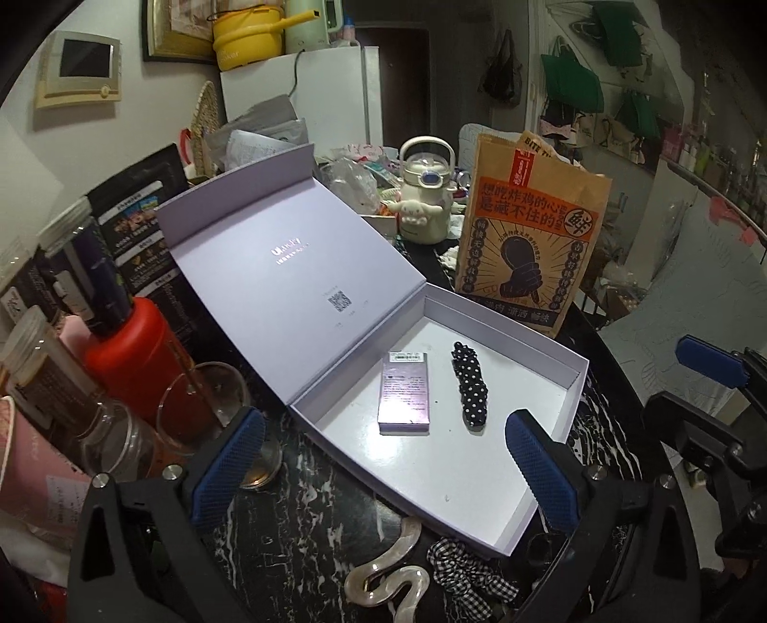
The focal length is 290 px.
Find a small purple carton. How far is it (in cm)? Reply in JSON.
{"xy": [404, 393], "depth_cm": 29.6}
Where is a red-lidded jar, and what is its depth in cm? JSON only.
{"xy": [139, 343], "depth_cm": 18.9}
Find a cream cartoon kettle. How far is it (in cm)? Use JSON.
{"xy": [427, 192], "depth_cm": 44.7}
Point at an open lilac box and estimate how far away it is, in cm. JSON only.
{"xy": [479, 487], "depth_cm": 23.4}
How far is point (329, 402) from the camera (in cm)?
29.4
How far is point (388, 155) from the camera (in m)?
0.785
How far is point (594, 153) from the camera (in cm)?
147.5
